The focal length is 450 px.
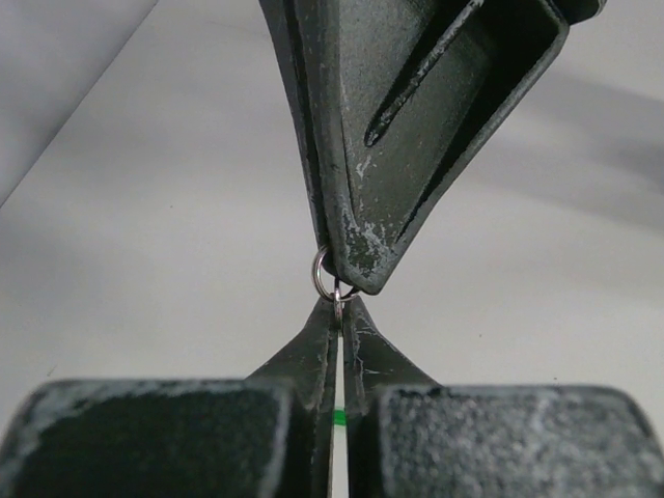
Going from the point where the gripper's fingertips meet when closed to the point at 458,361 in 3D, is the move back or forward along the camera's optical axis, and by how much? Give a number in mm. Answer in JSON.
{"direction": "forward", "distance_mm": 209}

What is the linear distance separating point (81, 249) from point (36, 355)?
10.9cm

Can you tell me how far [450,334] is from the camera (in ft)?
1.21

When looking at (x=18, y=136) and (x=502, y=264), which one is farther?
(x=18, y=136)

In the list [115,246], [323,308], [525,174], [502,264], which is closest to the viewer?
[323,308]

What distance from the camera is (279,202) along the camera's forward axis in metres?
0.44

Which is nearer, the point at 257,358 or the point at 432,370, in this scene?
the point at 432,370

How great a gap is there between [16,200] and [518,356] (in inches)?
21.30

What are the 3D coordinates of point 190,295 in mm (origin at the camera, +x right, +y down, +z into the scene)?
(-133, 43, 423)

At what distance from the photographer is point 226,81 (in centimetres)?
51.9

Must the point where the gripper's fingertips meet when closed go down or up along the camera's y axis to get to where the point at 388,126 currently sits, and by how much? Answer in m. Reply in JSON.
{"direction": "up", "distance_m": 0.046}

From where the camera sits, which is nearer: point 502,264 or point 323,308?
point 323,308

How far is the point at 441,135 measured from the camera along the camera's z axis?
0.11 meters

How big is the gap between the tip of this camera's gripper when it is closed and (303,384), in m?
0.07

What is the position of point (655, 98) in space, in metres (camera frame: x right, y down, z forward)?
(0.313, -0.146, 0.416)

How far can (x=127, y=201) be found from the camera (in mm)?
478

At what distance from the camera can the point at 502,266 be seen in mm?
381

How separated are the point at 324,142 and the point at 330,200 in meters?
0.01

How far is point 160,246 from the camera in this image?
450 millimetres

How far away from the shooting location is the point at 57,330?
1.425 ft

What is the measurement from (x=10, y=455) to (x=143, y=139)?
0.53m

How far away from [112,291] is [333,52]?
0.42 metres

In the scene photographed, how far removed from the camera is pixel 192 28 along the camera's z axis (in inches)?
22.18

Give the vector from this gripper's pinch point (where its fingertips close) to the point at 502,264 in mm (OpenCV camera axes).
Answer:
(145, -5, 232)

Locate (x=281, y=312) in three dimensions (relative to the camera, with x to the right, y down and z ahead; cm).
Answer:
(-4.5, 5.7, 40.1)

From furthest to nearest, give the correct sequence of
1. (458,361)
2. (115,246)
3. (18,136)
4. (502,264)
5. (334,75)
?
(18,136), (115,246), (502,264), (458,361), (334,75)

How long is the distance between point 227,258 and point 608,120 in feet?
1.27
